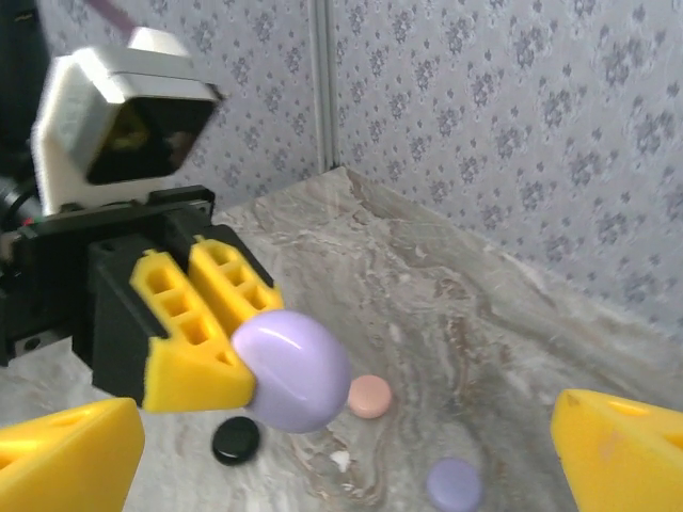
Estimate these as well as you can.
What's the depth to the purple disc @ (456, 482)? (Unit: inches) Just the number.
14.7
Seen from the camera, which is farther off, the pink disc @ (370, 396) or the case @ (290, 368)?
pink disc
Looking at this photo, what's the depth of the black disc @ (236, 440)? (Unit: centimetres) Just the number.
41.5
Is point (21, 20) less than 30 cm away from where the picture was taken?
yes
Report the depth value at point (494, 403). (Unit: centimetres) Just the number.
45.7
